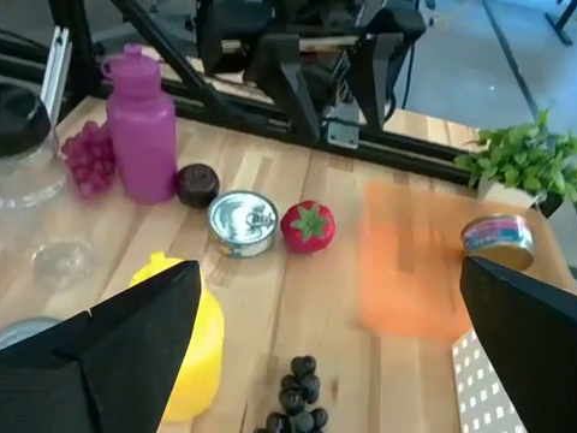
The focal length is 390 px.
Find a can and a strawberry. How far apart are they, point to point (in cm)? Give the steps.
Can: pixel (242, 225), depth ≈ 47.1 cm
Strawberry: pixel (308, 226), depth ≈ 45.8 cm
Difference across the image ≈ 7.9 cm
Depth difference = 47.1 − 45.8 = 1.3 cm
Distance = √(difference across the image² + depth difference²) = √(7.9² + 1.3²) = 8.0 cm
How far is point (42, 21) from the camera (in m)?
2.424
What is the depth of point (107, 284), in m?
0.423
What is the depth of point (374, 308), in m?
0.462
